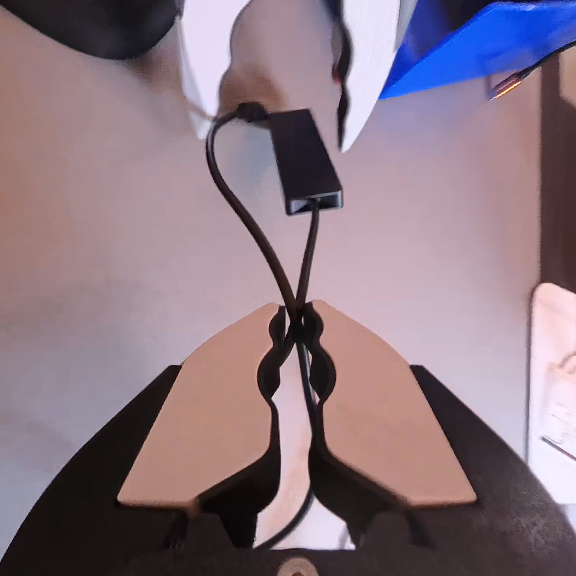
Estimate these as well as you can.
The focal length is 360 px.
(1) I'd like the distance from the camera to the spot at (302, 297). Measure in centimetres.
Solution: 13.9 centimetres
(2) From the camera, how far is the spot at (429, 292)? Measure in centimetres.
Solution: 31.1 centimetres
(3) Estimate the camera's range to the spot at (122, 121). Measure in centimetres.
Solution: 22.7 centimetres
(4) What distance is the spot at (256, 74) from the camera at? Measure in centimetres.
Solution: 27.6 centimetres
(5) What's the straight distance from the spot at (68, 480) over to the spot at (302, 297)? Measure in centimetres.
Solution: 9.4 centimetres
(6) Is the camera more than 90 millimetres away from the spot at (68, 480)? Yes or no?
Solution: no
